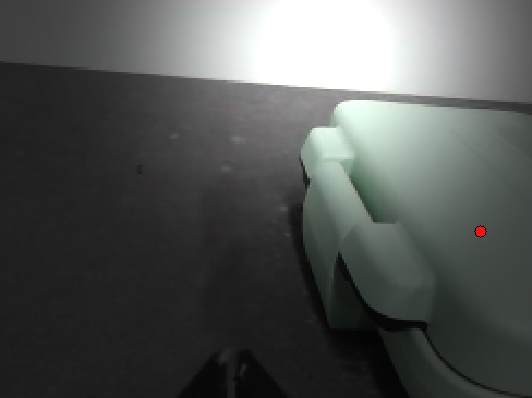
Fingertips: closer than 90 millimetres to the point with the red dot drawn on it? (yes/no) no
